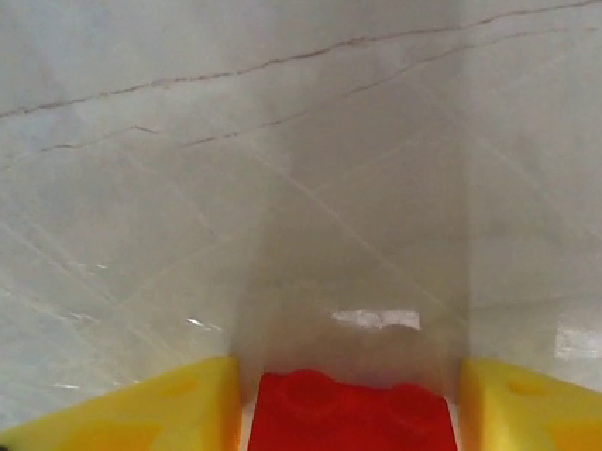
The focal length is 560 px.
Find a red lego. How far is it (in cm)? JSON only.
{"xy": [334, 448], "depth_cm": 8.1}
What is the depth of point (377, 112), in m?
0.07
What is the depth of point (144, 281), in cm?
8.4
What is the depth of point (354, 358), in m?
0.09
